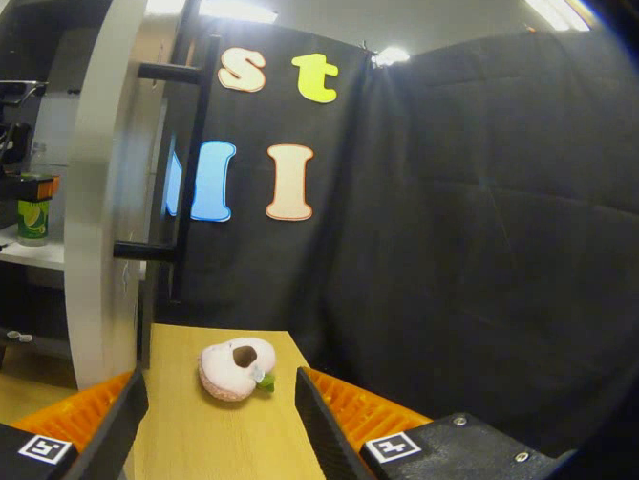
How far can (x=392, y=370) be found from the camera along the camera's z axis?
2.858 ft

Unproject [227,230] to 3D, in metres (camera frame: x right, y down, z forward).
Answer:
(-0.298, -0.034, 0.967)

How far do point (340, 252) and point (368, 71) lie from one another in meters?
0.900

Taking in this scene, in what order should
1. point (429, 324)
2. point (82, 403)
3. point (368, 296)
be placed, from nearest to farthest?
1. point (82, 403)
2. point (429, 324)
3. point (368, 296)

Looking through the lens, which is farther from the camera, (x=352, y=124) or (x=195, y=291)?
(x=352, y=124)

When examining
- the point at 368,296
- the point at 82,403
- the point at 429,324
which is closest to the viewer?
the point at 82,403

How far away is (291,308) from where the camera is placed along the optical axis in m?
1.093

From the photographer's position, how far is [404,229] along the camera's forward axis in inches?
37.65

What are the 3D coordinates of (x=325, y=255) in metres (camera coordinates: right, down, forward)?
(0.023, 0.065, 1.121)

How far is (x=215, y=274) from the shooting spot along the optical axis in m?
0.955

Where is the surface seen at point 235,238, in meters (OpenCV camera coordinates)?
(-0.275, -0.005, 0.980)

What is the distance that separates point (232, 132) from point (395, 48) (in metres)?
1.047

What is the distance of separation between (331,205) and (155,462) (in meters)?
1.008

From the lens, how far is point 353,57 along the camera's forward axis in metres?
1.152

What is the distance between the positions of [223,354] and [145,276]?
262 mm

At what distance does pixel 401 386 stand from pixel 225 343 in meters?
0.586

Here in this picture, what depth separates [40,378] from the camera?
367mm

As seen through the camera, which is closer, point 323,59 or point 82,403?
point 82,403

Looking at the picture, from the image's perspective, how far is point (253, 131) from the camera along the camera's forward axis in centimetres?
99.9

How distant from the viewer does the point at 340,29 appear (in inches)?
44.78

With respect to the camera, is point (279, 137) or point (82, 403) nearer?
point (82, 403)

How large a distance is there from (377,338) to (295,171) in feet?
2.277

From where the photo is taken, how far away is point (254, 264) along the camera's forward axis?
3.327 feet
